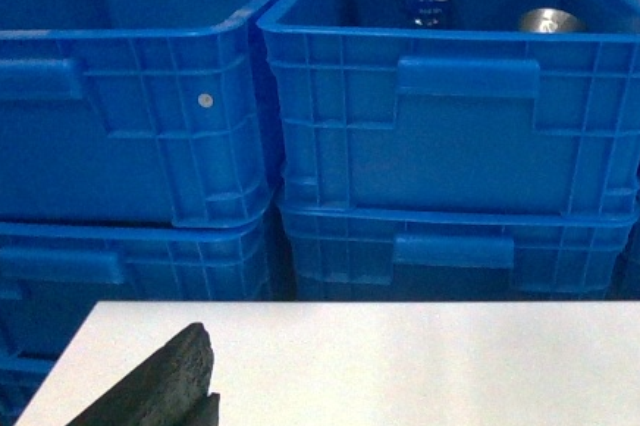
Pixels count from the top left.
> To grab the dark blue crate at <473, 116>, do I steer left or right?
I'm going with right.
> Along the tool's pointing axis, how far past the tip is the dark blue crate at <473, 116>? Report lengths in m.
It's 0.351m.
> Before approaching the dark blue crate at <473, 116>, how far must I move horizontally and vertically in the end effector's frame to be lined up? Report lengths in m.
It's 0.045m to the right and 0.110m down in the gripper's frame.
